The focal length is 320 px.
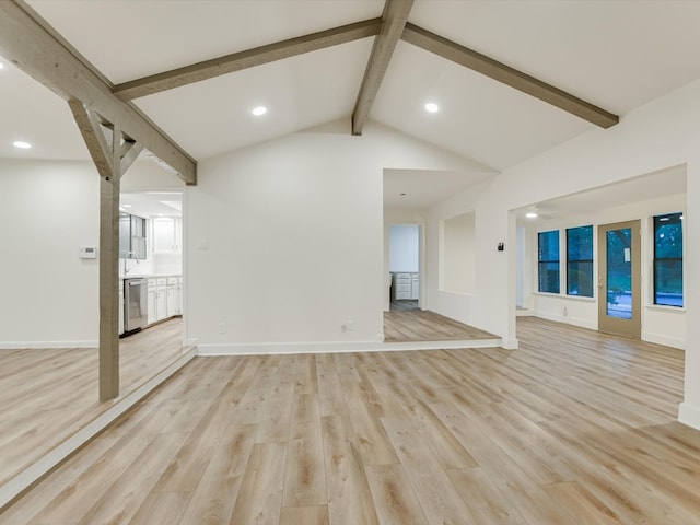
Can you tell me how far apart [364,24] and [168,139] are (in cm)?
234

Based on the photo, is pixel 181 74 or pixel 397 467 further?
pixel 181 74

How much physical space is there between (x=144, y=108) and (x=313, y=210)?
6.99ft

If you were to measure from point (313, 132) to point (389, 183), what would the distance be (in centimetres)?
156

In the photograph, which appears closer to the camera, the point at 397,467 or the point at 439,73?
the point at 397,467

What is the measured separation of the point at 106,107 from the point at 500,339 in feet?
16.9

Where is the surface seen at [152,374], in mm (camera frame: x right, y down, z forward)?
(-1908, 1083, 3129)

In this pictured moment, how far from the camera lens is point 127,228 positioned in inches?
230

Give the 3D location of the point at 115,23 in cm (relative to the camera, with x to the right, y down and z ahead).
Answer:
(-145, -148, 201)

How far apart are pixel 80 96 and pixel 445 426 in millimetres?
3406

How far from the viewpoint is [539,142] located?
3.82 metres

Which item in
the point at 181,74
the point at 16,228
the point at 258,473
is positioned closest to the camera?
the point at 258,473

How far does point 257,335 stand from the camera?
4328mm

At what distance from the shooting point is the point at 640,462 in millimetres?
1968

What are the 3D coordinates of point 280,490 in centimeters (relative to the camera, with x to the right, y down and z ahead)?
(-37, 121, 172)

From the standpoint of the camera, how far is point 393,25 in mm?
2529

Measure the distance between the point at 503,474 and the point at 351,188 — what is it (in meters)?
3.55

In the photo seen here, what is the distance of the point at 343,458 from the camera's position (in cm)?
199

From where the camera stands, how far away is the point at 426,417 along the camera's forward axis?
2543mm

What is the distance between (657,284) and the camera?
5191 millimetres

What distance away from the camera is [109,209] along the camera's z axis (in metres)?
2.50

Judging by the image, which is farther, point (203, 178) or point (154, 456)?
point (203, 178)

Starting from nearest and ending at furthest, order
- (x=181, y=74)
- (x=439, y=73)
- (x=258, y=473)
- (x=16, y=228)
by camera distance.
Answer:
1. (x=258, y=473)
2. (x=181, y=74)
3. (x=439, y=73)
4. (x=16, y=228)
